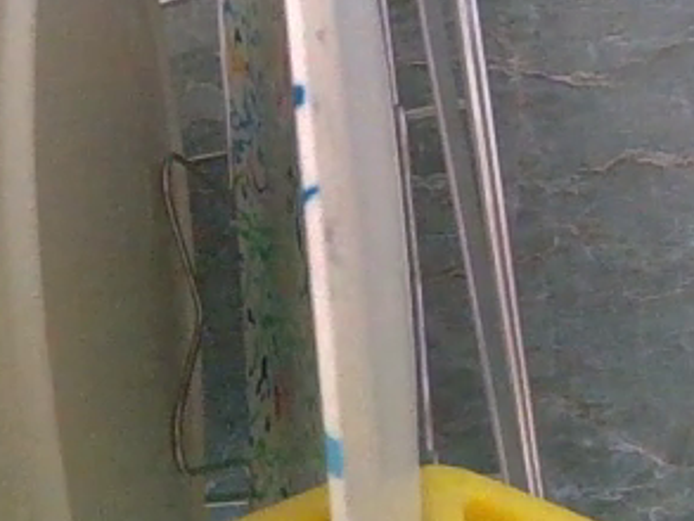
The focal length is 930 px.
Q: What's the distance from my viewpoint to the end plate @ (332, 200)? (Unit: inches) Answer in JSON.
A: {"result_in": 2.4}
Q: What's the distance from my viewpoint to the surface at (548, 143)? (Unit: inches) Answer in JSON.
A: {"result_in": 11.3}
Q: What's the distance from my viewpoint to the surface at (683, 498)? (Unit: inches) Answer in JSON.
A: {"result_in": 10.4}
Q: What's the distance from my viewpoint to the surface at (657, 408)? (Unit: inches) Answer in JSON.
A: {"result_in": 10.5}
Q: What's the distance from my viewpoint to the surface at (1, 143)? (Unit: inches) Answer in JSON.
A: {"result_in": 4.3}
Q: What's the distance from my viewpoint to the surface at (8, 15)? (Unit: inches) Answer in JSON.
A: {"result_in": 4.6}
